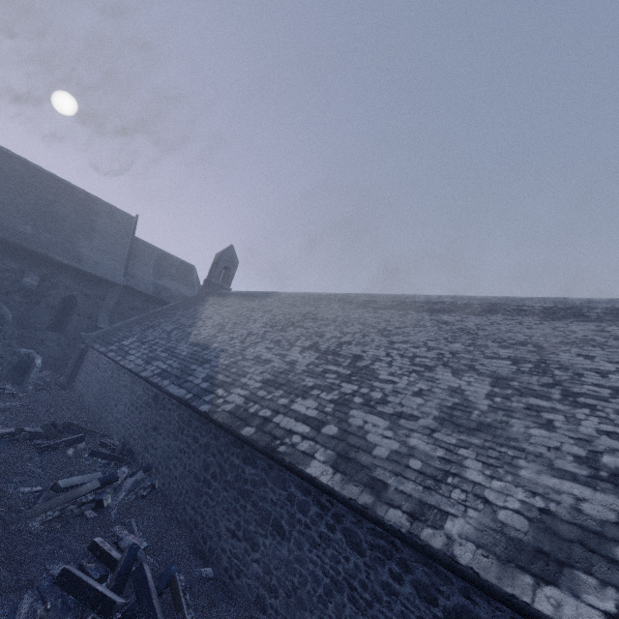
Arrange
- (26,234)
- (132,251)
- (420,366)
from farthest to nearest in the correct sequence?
(132,251), (26,234), (420,366)

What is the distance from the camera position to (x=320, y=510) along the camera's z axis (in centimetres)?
539

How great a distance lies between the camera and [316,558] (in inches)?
202

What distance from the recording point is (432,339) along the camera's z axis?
30.9 feet

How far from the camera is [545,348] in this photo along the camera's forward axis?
7742 mm

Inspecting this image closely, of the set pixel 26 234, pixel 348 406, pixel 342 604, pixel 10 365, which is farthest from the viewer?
pixel 26 234

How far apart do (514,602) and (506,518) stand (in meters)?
0.94

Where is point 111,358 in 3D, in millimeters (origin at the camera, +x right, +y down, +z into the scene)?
(-9496, 2345, 14859)

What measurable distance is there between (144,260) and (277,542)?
2505 cm

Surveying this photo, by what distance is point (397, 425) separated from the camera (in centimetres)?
624

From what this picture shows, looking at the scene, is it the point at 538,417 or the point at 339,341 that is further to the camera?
the point at 339,341

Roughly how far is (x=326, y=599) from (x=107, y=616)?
322 centimetres

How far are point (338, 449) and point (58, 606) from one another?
4757 millimetres

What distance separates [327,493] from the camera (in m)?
5.22

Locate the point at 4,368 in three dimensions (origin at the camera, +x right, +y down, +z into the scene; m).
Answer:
(-14.53, 2.79, 14.73)

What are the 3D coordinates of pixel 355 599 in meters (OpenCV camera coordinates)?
(0.67, 4.25, 4.54)

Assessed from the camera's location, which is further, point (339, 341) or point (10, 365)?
point (10, 365)

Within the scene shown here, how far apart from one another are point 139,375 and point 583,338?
1426 centimetres

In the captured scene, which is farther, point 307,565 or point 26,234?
point 26,234

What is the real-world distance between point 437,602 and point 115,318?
24454 mm

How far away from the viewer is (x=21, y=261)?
18500mm

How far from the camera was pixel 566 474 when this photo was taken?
4508mm

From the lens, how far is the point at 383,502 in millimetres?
4727
